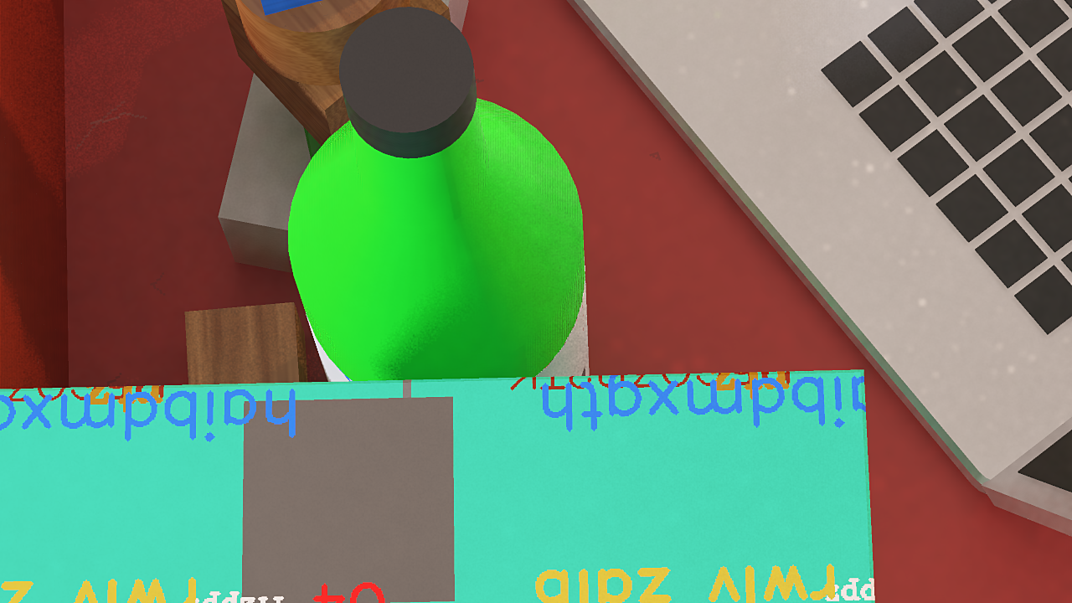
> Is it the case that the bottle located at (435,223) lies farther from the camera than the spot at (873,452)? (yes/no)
No
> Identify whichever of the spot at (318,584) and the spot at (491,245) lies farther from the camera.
The spot at (491,245)
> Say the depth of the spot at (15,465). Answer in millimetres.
Around 685 mm
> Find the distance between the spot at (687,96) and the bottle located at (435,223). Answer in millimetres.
Around 264 mm
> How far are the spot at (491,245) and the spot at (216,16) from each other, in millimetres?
Around 286 mm
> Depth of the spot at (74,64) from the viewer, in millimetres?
Around 1041 mm
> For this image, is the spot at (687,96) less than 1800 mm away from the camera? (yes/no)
Yes
